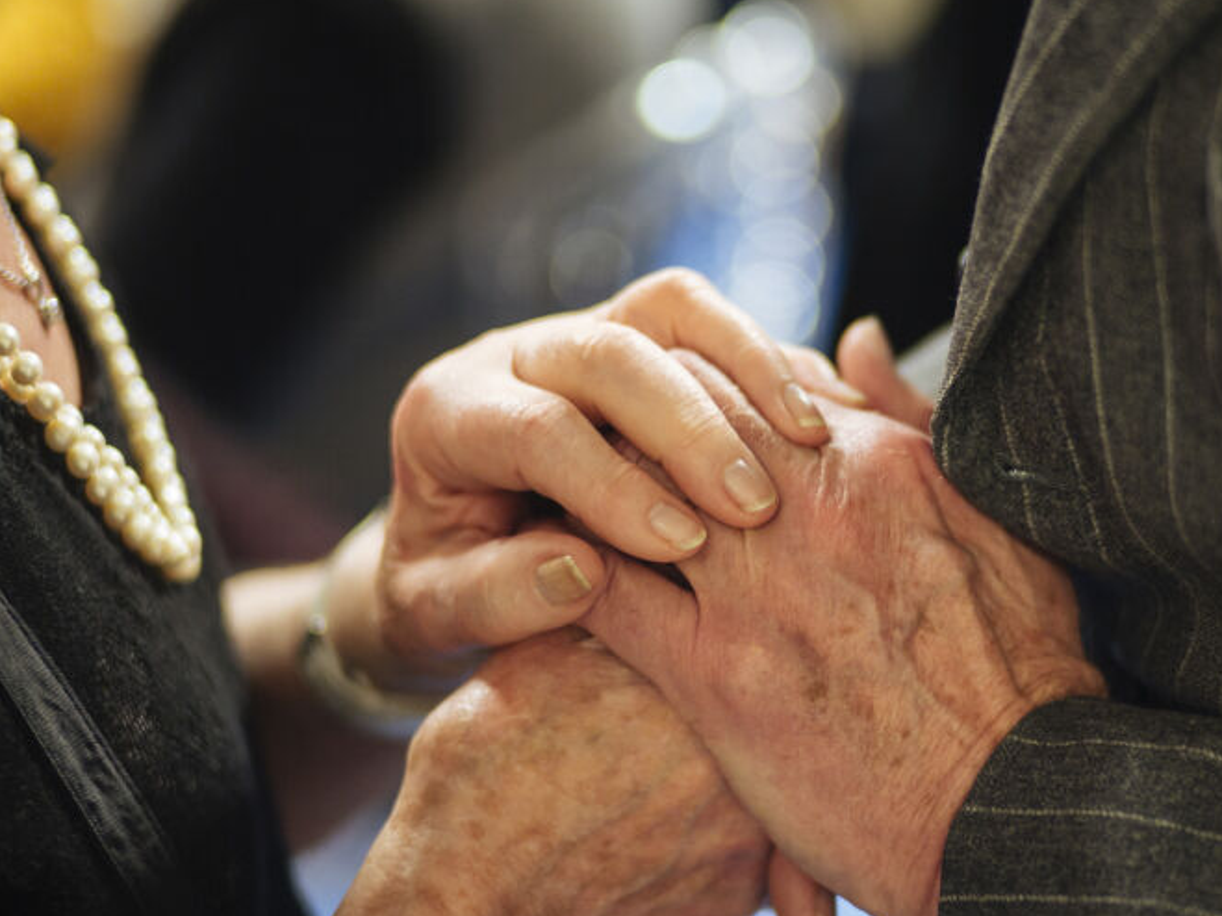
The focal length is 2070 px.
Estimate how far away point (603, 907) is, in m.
0.518
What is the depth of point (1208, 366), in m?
0.417
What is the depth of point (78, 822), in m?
0.427
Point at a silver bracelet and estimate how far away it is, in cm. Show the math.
Position in the image: (349, 679)
Edge pixels: (316, 590), (395, 740)
Apparent span = sqrt((395 - 316)^2 + (740 - 590)^2) = 170 px
Real span ≈ 4.9 cm
Distance = focal length * real span / apparent span = 2070 * 4.9 / 170 = 59.7 cm
